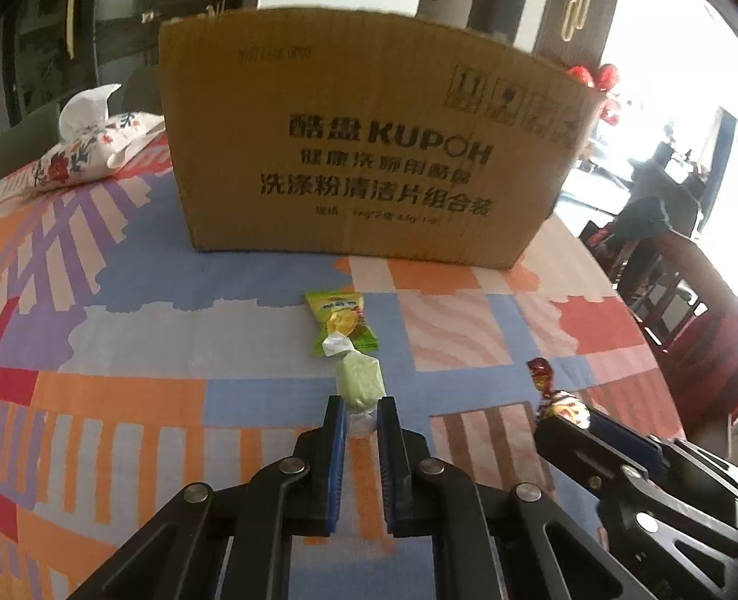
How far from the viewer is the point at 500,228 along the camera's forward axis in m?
0.19

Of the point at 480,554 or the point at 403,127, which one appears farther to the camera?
the point at 403,127

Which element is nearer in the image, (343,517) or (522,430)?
(343,517)

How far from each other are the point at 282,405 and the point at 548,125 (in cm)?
19.6

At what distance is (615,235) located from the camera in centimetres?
40.4

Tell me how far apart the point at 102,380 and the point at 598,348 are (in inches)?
12.72

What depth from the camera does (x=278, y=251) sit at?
0.20 meters

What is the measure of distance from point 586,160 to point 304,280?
107.45 inches

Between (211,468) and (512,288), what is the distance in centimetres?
21.7

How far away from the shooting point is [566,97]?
11.5 cm

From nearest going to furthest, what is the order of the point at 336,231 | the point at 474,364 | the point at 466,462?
the point at 466,462 < the point at 474,364 < the point at 336,231

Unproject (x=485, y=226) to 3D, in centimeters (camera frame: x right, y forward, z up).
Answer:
(7.4, 18.9, 4.8)

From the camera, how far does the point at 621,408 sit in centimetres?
15.8

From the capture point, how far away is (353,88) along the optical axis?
0.392ft

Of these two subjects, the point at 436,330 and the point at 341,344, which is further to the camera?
the point at 436,330

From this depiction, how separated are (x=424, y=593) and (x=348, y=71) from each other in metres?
0.22

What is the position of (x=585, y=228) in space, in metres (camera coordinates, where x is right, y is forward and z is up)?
(0.401, 0.478, 0.142)

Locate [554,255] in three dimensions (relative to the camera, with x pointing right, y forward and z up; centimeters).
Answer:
(17.4, 25.8, 4.5)

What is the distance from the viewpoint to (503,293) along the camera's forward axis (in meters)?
0.21

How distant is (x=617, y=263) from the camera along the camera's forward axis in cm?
36.6

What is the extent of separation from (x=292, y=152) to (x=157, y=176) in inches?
8.71

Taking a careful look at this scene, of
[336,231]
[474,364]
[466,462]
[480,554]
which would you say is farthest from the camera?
[336,231]

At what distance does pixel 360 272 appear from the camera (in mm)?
199
